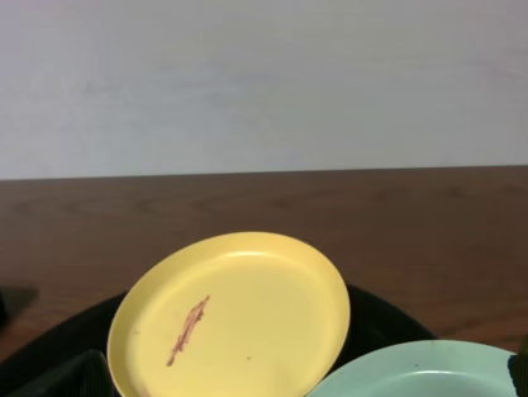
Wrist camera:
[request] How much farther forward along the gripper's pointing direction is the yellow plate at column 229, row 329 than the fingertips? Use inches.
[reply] 8 in in the pointing direction.
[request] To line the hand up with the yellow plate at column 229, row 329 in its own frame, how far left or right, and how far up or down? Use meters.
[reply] It's 0.06 m to the left and 0.15 m down in the gripper's frame.
